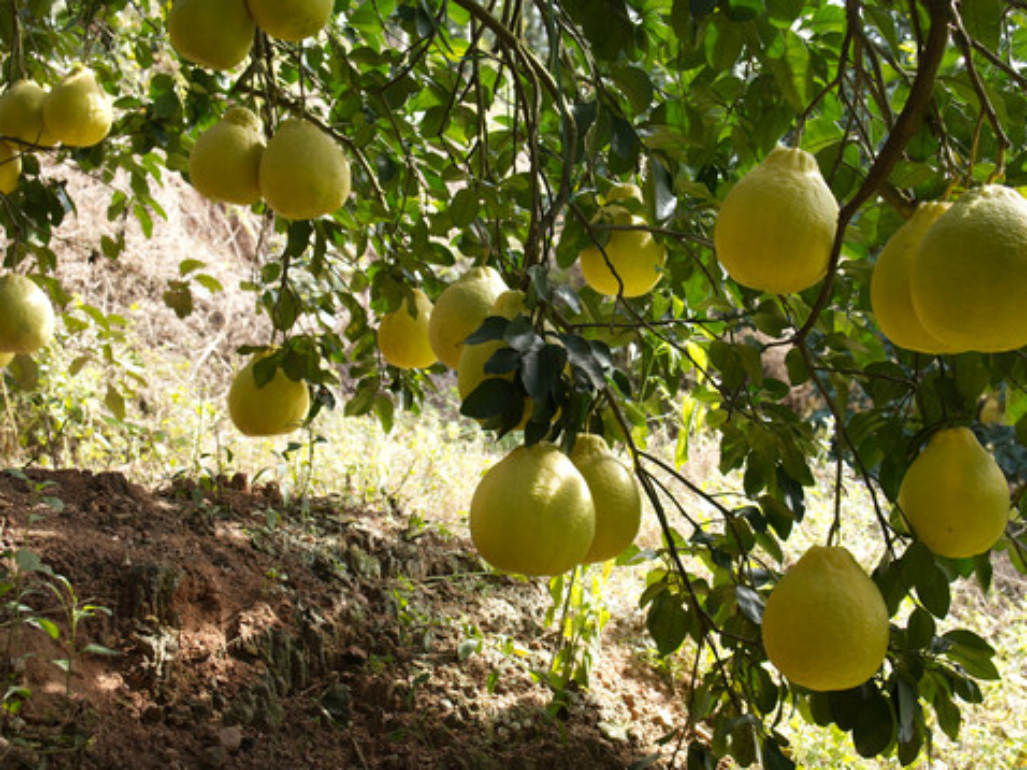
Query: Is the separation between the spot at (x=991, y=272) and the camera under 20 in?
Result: no
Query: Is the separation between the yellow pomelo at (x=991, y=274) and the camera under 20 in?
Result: no
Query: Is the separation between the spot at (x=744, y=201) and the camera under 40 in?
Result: no
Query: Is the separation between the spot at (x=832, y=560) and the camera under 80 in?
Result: yes
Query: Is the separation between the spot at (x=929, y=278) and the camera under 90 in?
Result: yes
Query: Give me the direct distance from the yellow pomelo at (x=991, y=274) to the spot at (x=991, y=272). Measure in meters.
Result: about 0.002 m
